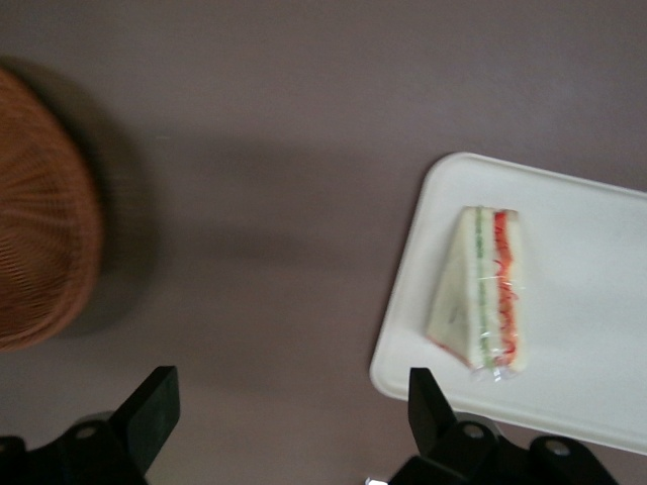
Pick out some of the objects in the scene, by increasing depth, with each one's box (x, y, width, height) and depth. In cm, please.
wrapped sandwich: [427, 207, 100, 170]; 30.8 cm
white tray: [370, 154, 277, 300]; 38.2 cm
brown wicker basket: [0, 69, 102, 282]; 39.4 cm

